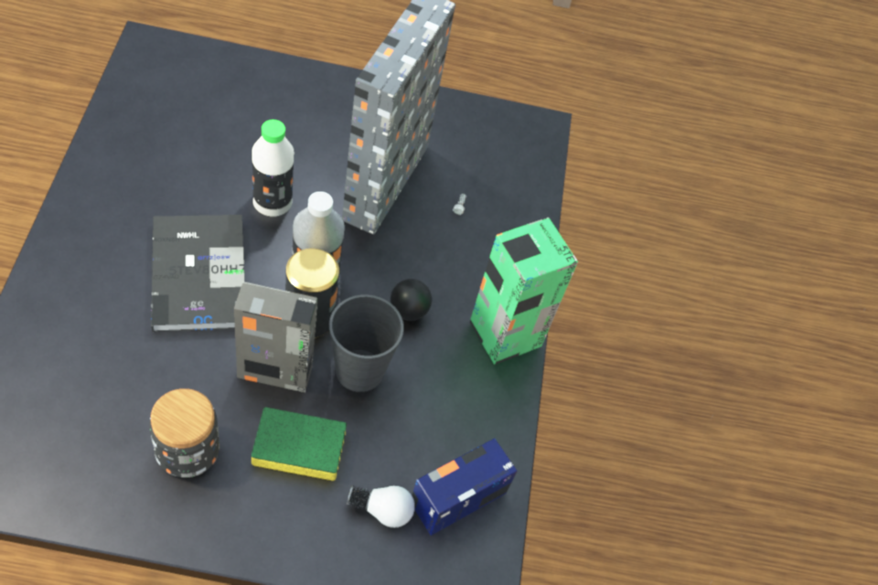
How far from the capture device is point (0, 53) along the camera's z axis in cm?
261.6

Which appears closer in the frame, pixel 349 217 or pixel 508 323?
pixel 508 323

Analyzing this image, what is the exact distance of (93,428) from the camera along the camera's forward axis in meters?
1.302

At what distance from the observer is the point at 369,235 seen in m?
1.518

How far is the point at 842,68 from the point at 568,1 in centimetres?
80.7

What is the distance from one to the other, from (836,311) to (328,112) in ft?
4.835

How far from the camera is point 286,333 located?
125.1 centimetres

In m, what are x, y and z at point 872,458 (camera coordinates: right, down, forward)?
(0.953, 0.364, 2.327)

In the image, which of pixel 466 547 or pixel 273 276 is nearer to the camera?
pixel 466 547

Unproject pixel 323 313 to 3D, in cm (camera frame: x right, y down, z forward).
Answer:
(-14.9, 2.6, 136.4)

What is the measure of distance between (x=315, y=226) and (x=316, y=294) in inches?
3.45

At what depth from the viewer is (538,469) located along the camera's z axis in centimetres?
220.2

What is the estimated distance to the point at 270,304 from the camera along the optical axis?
4.050 feet

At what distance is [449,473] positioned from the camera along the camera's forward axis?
4.122 feet

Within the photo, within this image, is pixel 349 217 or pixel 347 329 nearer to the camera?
pixel 347 329

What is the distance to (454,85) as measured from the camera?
2.768 meters

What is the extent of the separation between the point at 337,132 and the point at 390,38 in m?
0.306
